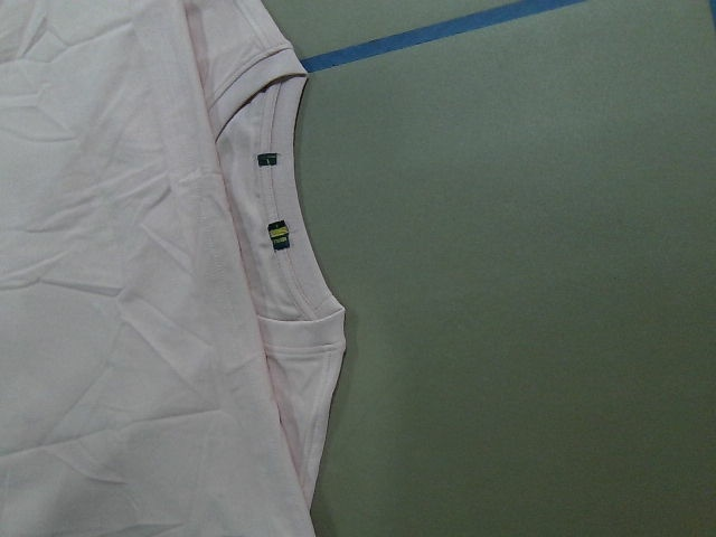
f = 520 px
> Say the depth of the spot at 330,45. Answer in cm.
Its depth is about 32.9 centimeters.
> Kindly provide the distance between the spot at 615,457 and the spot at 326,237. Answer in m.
My estimate is 0.204 meters.
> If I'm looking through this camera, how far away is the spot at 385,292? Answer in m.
About 0.311 meters.
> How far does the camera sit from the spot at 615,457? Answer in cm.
About 27.6 centimeters from the camera.
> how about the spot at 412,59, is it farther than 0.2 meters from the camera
yes
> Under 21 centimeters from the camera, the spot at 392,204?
no
